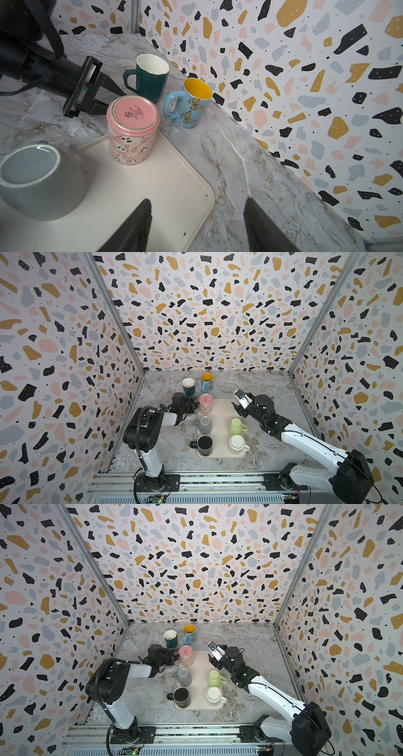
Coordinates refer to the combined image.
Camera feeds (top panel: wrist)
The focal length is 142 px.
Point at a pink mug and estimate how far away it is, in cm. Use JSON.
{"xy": [132, 134], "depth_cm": 23.2}
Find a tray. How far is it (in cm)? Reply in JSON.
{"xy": [157, 196], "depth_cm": 28.9}
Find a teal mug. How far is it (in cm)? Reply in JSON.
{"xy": [150, 80], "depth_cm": 35.7}
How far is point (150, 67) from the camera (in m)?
0.40
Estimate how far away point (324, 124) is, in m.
0.41
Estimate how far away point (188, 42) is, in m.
0.57
